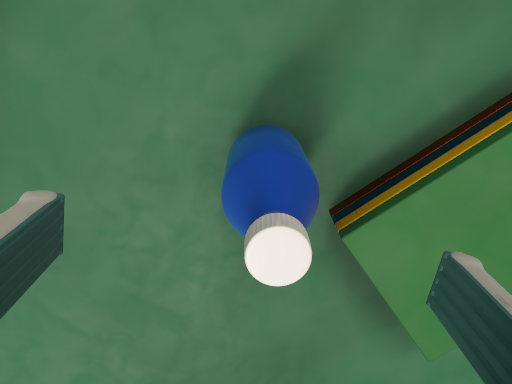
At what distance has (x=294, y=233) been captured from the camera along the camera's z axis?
18.9cm

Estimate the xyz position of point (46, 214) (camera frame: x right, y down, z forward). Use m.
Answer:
(-0.070, 0.007, 0.147)

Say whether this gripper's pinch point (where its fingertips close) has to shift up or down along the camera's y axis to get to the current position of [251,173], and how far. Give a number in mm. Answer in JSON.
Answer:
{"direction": "up", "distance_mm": 33}

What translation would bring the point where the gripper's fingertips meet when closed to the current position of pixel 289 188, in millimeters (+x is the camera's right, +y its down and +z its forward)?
(18, -24, 59)

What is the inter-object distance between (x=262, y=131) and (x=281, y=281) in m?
0.138

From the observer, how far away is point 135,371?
1.334 ft

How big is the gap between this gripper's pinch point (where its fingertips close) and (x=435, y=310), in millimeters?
73

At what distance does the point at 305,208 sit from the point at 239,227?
3.7 centimetres

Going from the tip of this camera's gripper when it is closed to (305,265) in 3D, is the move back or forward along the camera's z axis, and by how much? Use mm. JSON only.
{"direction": "forward", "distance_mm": 23}

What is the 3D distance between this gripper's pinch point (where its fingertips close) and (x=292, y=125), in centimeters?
18.1

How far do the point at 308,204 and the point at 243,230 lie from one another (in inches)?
1.49

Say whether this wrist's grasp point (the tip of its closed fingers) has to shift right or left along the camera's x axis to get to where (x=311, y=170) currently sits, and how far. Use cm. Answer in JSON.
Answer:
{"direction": "right", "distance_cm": 3.3}

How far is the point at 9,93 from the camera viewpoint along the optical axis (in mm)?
324

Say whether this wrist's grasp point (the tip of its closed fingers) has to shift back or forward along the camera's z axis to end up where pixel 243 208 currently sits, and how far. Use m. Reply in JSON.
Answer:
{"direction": "forward", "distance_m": 0.058}

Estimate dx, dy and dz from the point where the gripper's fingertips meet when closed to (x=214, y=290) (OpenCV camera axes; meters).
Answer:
(-0.035, 0.062, 0.209)

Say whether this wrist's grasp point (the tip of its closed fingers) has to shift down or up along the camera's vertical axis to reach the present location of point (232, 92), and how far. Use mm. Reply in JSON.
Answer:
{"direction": "up", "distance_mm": 96}

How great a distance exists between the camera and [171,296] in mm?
381

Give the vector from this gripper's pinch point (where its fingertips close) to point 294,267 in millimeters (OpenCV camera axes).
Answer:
(17, 11, 23)

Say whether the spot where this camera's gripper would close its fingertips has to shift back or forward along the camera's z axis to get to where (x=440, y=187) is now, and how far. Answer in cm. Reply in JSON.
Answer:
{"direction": "forward", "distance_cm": 12.2}

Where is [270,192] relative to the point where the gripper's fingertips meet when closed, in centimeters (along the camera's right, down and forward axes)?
(0.8, -2.2, 5.4)
